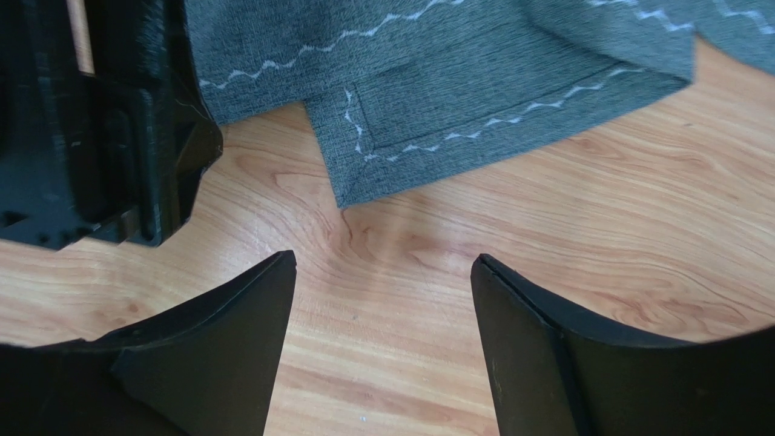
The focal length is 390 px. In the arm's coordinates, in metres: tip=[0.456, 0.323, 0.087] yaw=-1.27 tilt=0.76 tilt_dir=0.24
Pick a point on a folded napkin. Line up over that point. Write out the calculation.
Folded napkin: at (473, 100)
Spot straight below the gripper: (376, 233)
Gap right in the image ≈ 0.052 m
Gap up in the image ≈ 0.071 m
Image right, in the arm's axes = (cos(yaw), sin(yaw)) = (cos(-1.27), sin(-1.27)) = (0.296, -0.955)
Image up, in the arm's axes = (-sin(yaw), cos(yaw)) = (0.955, 0.296)
Move = gap right × image right + gap up × image up = 0.052 × (0.296, -0.955) + 0.071 × (0.955, 0.296) = (0.083, -0.029) m
Target = tip + move = (0.456, 0.323) + (0.083, -0.029) = (0.539, 0.294) m
Distance to move = √(0.083² + (-0.029)²) = 0.088 m
Already lined up (within 0.02 m)? 0.088 ≥ 0.02, so no
